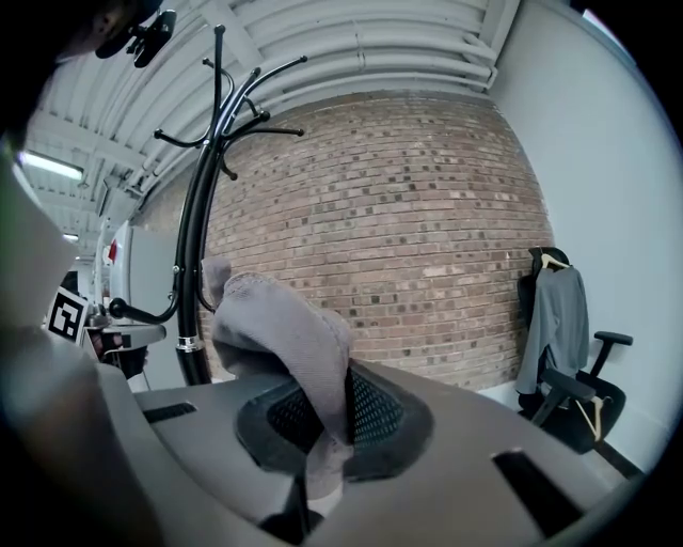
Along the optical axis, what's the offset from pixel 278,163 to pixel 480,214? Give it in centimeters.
Roughly -22 cm
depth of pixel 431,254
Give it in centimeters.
Roughly 76 cm
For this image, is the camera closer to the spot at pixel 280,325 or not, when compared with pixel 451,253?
Yes
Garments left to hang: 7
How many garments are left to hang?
There are 7 garments left to hang.
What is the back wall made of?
It seems to be made of brick.
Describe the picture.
A fisheye view shows a grey cloth in front of a black coat rack, with a brick wall behind and a black office chair holding a grey shirt on the right.
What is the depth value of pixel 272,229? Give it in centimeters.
Roughly 92 cm
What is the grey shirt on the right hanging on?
A hanger on the black chair.
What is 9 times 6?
It's 54.
